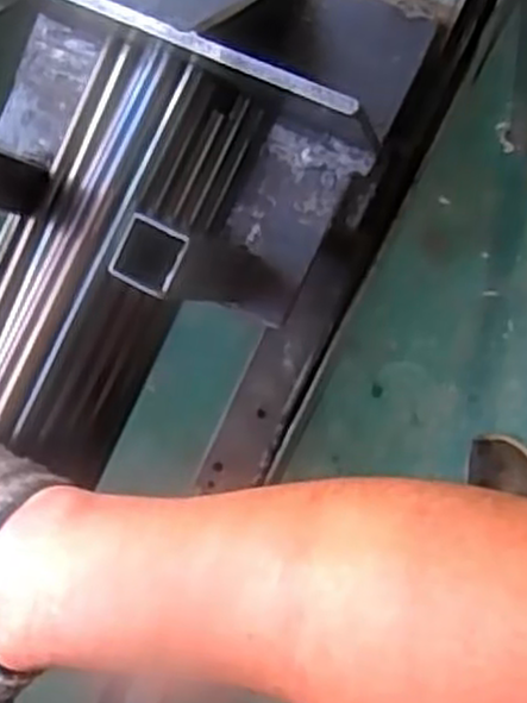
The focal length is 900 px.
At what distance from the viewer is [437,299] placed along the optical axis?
1376 millimetres

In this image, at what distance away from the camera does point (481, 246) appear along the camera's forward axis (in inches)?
53.23

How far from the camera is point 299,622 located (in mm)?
312

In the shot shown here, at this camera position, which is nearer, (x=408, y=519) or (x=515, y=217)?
(x=408, y=519)

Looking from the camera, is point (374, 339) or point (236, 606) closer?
point (236, 606)

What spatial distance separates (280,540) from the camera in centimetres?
32.8

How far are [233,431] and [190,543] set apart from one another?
20.3 cm

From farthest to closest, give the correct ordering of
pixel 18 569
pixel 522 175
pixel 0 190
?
pixel 522 175 > pixel 0 190 > pixel 18 569

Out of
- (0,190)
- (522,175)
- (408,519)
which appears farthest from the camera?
(522,175)

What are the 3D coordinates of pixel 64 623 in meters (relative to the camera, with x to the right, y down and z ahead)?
(-0.073, 0.100, 0.340)

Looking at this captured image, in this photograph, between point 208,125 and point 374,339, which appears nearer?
point 208,125

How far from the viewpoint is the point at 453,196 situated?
1354mm

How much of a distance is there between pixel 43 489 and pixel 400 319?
1.063 meters

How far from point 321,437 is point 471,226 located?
39.5 centimetres

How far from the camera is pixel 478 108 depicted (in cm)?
132.2

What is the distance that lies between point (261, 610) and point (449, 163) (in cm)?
112.8

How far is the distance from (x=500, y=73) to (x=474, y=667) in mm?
1183

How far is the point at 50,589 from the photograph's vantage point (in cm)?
34.3

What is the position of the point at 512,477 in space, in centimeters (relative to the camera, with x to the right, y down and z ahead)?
(35.9, 18.1, 131.7)

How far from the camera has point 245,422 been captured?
53.8 centimetres

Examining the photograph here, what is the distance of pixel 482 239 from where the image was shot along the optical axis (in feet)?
4.433

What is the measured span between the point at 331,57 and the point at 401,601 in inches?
9.80

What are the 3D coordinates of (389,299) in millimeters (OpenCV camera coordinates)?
(195, -82, 1390)
